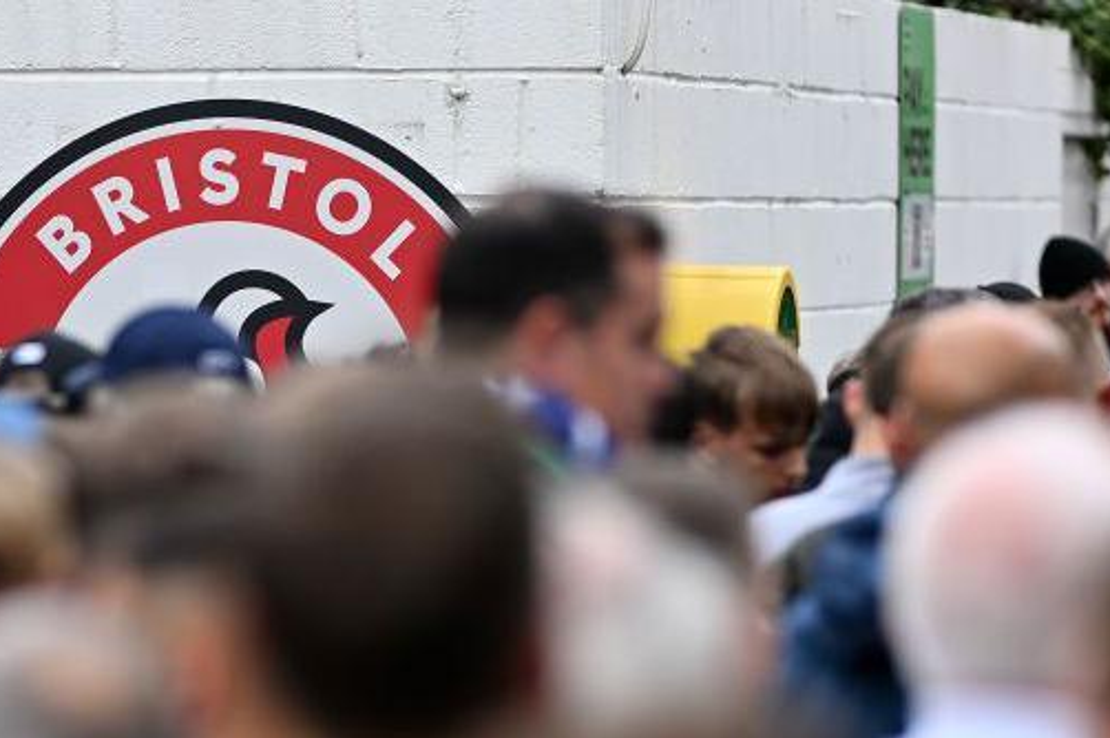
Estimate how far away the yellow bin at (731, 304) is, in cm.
1782.8
